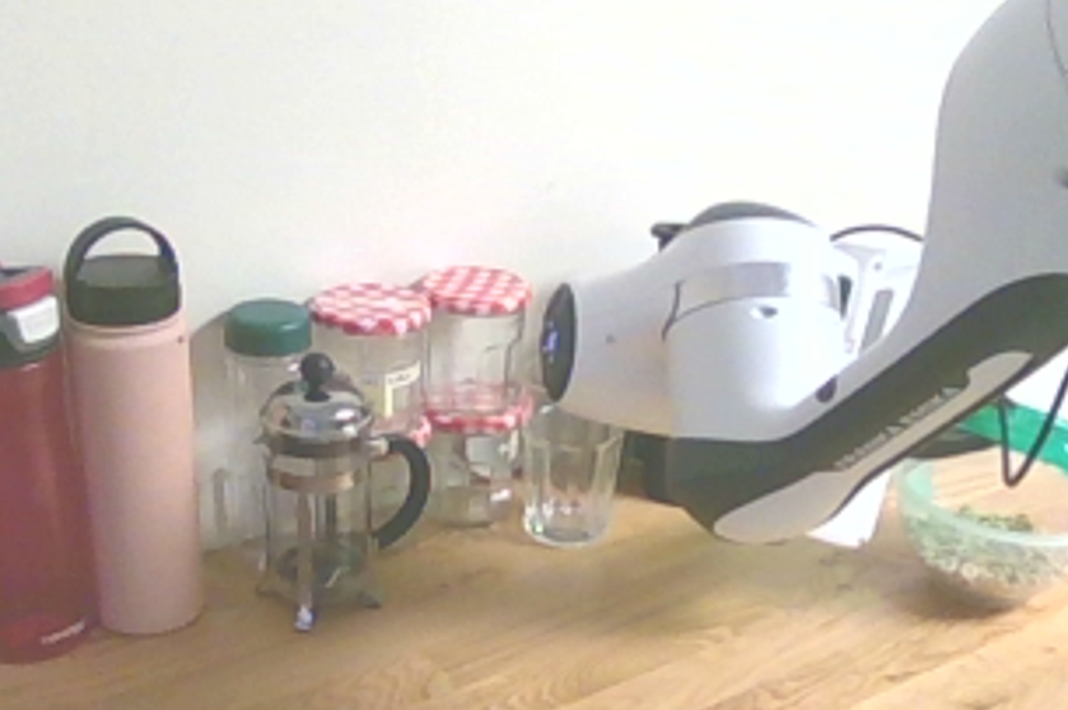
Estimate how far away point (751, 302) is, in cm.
70.2
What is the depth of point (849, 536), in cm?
90.0
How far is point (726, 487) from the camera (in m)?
0.685
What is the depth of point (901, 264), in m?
0.840
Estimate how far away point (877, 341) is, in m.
0.861
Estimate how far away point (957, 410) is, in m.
0.611
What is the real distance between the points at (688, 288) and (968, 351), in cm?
19.2
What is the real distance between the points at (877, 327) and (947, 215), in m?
0.301
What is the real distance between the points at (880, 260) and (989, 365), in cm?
26.7
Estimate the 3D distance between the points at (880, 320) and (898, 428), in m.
0.254
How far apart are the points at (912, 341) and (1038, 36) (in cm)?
13.5
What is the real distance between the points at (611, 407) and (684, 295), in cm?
8.8
